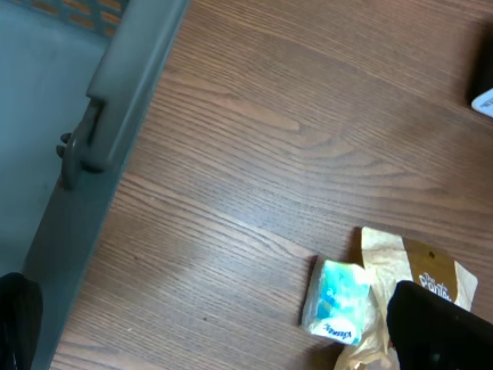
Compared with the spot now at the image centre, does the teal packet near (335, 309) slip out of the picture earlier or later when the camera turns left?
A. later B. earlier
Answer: B. earlier
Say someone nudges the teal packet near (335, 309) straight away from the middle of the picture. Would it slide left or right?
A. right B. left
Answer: A. right
